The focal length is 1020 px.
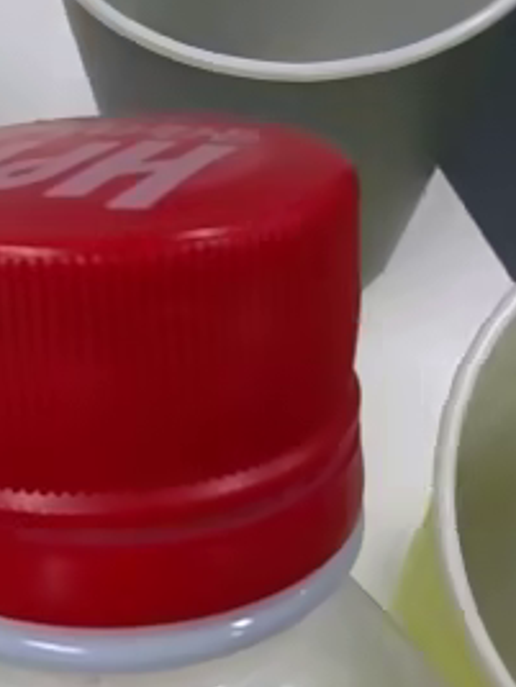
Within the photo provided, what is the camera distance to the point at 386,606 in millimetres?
518

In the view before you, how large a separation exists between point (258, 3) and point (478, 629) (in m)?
0.410

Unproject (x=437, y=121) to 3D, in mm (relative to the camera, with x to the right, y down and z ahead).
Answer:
(71, -86, 433)

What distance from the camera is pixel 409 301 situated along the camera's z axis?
1.956ft

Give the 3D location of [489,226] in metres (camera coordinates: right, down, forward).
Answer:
(0.132, -0.064, 0.620)

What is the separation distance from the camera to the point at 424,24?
1.820ft

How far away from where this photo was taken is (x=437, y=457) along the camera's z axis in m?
0.305

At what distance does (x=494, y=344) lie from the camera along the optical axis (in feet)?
1.050

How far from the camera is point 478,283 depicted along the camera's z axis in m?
0.603

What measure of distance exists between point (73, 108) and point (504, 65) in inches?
10.57

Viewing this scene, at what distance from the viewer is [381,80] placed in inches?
14.67

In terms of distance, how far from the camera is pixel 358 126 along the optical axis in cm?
39.9

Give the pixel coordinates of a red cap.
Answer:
(103,352)
